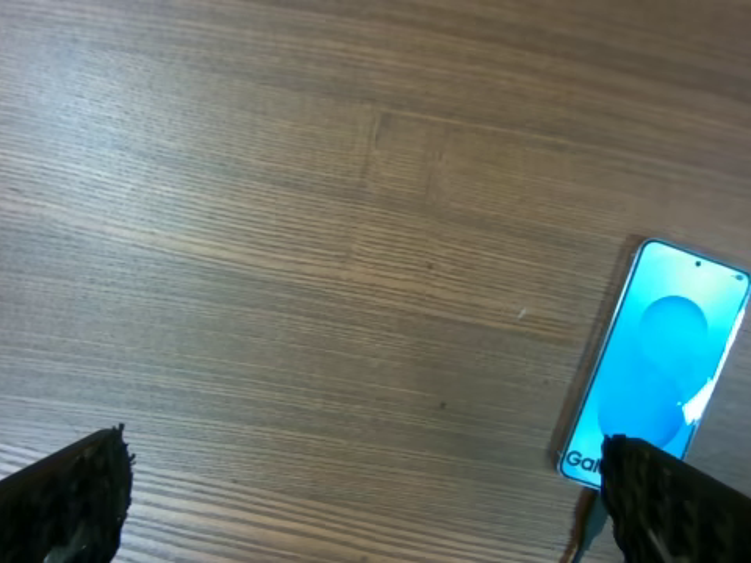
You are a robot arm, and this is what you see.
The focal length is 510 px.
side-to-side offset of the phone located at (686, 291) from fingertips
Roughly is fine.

Just about 18 cm right.

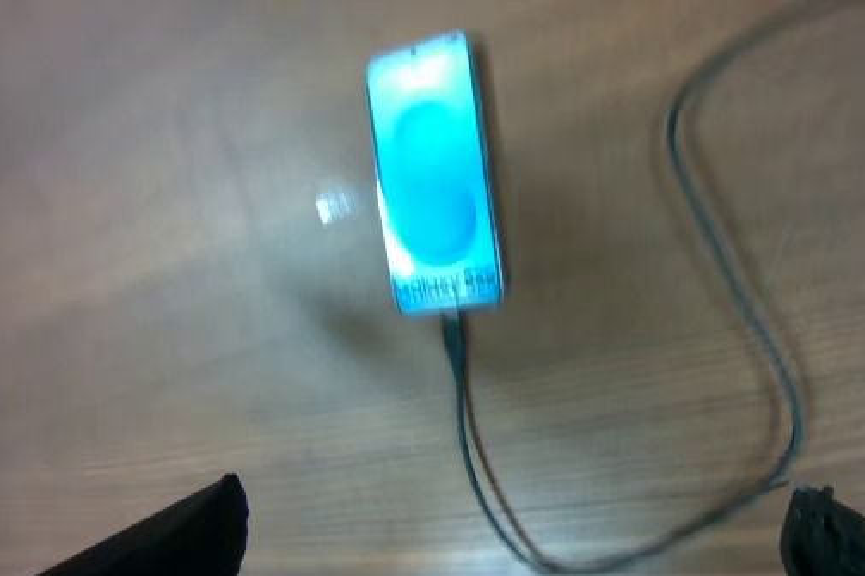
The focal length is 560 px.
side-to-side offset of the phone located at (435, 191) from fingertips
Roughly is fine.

Just about 5 cm left.

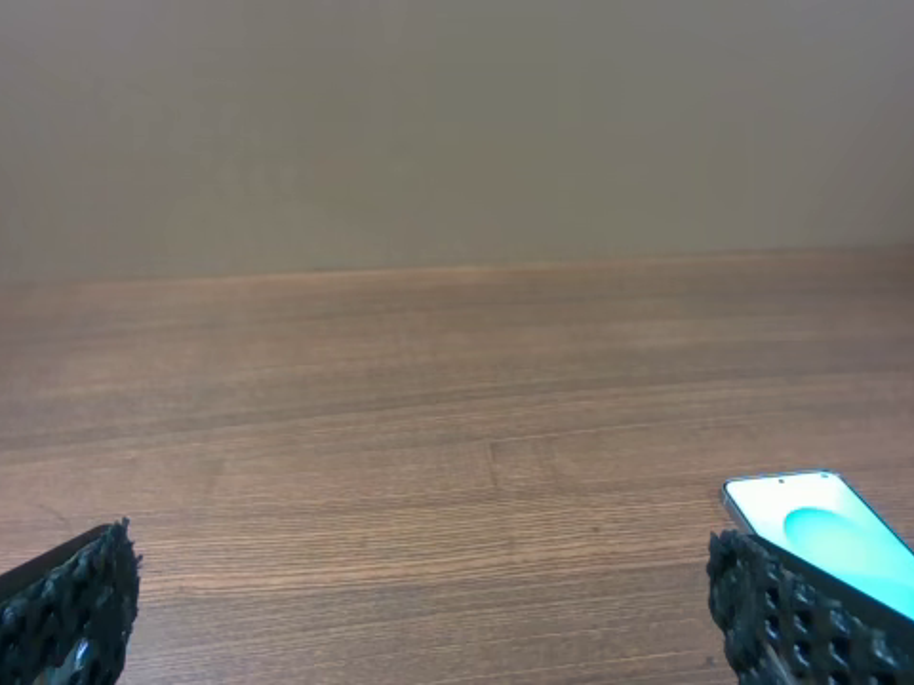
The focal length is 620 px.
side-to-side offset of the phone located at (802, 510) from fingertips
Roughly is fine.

Just about 19 cm right.

